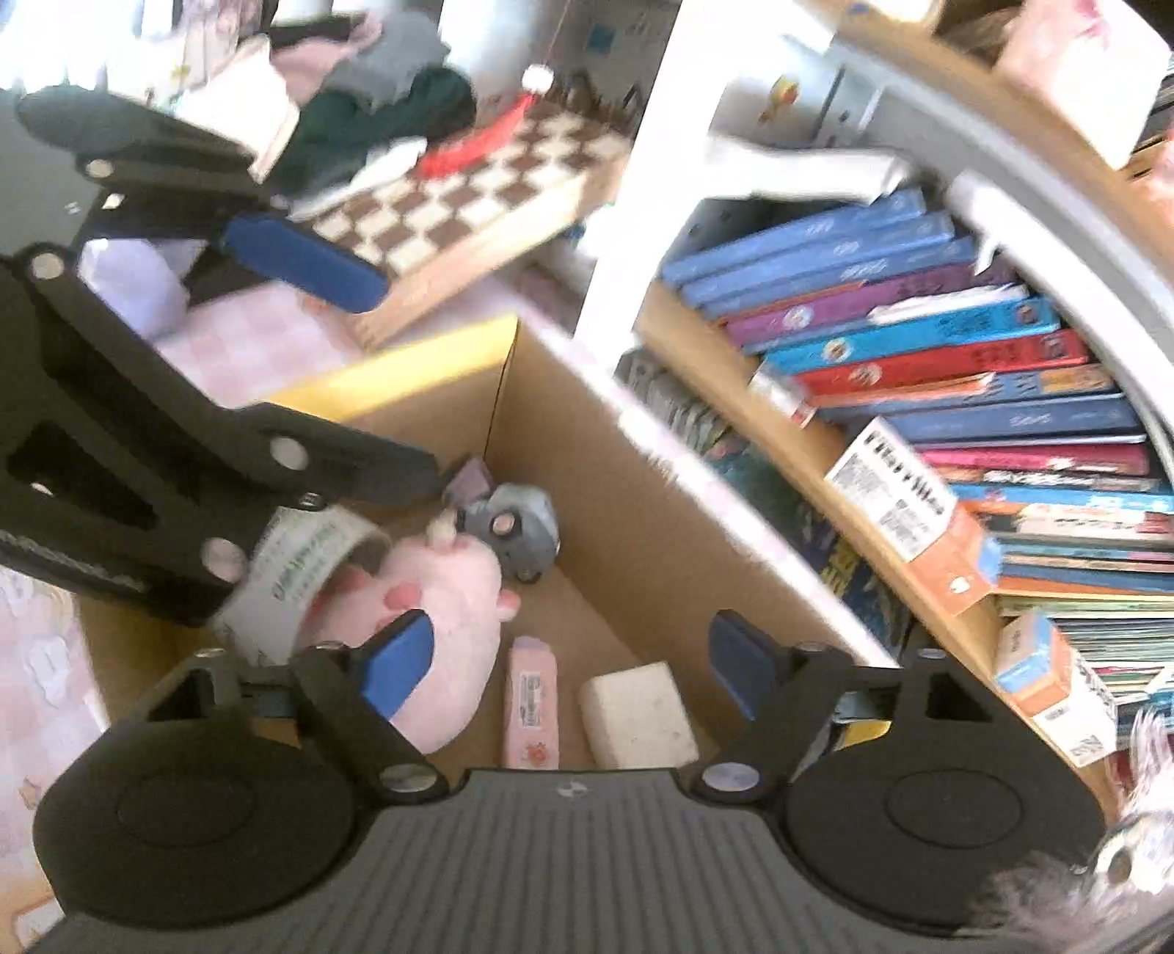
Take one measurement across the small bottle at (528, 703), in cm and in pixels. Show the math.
Physical size ≈ 2.4 cm
Edge pixels: (505, 703), (558, 703)
Apparent size = 558 − 505 = 53 px
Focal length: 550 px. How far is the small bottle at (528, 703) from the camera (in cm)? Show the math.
Distance from the camera = focal length × physical size ÷ apparent size = 550 × 2.4 ÷ 53 = 24.9 cm
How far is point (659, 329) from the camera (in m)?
0.420
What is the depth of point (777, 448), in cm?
36.9
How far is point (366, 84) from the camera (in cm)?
38.3
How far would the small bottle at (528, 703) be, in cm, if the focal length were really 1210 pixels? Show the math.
Distance from the camera = focal length × physical size ÷ apparent size = 1210 × 2.4 ÷ 53 = 54.8 cm
